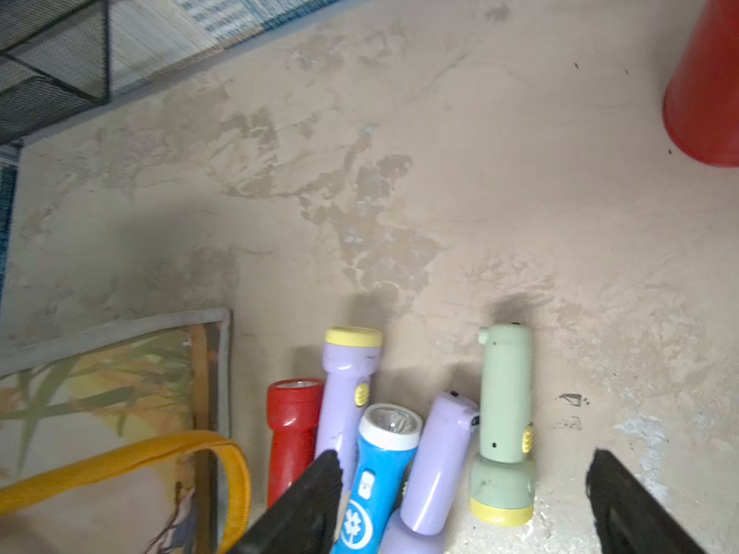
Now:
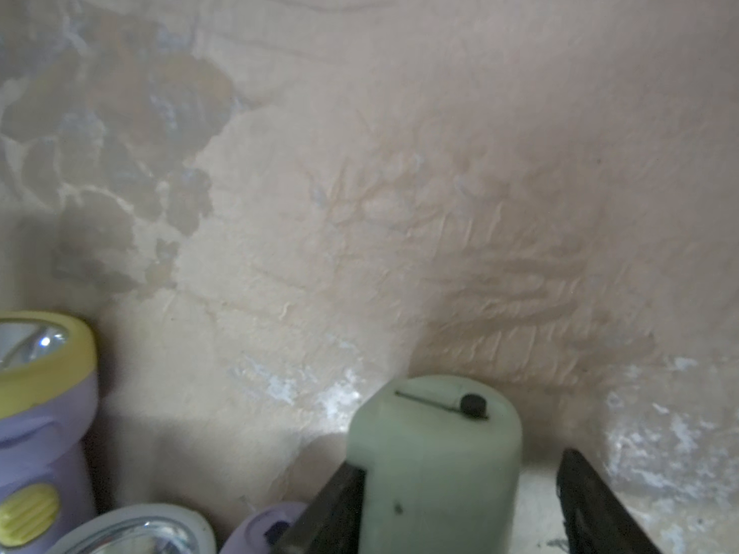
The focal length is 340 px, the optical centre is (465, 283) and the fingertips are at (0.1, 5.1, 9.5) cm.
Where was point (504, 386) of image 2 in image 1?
[533, 328]
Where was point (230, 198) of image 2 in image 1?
[435, 278]
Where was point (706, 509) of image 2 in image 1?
[615, 368]
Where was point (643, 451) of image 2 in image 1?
[585, 347]
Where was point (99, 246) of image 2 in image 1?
[384, 301]
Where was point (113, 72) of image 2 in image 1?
[400, 245]
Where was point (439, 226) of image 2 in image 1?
[506, 278]
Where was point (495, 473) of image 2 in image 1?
[525, 342]
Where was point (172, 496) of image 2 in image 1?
[397, 405]
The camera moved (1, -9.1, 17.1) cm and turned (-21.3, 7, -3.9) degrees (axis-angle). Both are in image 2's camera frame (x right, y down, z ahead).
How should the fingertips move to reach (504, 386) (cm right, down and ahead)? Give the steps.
Same point in image 1: (533, 328)
Lens distortion: small
Without the rotation = (533, 328) rotated by (21.3, -7, 3.9) degrees = (492, 203)
Parallax in y = 203 - 386 = -183 px
Pixels from centre = 203 - 283 = -80 px
Depth = (focal length * move down - pixels from centre * move ahead) / parallax = (340 * (-9.1) - (-80) * 17.1) / (-183) = (-3094 - (-1368)) / (-183) = -1726 / (-183) = 9.4 cm
Right of the camera ≈ 1.1 cm
Down from the camera ≈ 2.6 cm
From the fingertips = (right, down, depth) - fingertips = (1.1, 2.6, 9.4) - (0.1, 5.1, 9.5) = (1.0, -2.5, -0.1) cm
Would closing now pinch that exact spot? no
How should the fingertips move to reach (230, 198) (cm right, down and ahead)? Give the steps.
Same point in image 1: (435, 278)
Lens distortion: small
Without the rotation = (435, 278) rotated by (21.3, -7, 3.9) degrees = (393, 139)
Parallax in x = 393 - 230 = 163 px
Pixels from centre = 393 - 465 = -72 px
Depth = (focal length * move right - pixels from centre * move ahead) / parallax = (340 * 1 - (-72) * 17.1) / 163 = (340 - (-1231.2)) / 163 = 1571.2 / 163 = 9.6 cm
Right of the camera = (x - centre x) * depth / focal length = (230 - 465) * 9.6 / 340 = -6.6 cm
Down from the camera = (y - centre y) * depth / focal length = (198 - 283) * 9.6 / 340 = -2.4 cm
From the fingertips = (right, down, depth) - fingertips = (-6.6, -2.4, 9.6) - (0.1, 5.1, 9.5) = (-6.7, -7.5, 0.1) cm
Would closing now pinch that exact spot? no
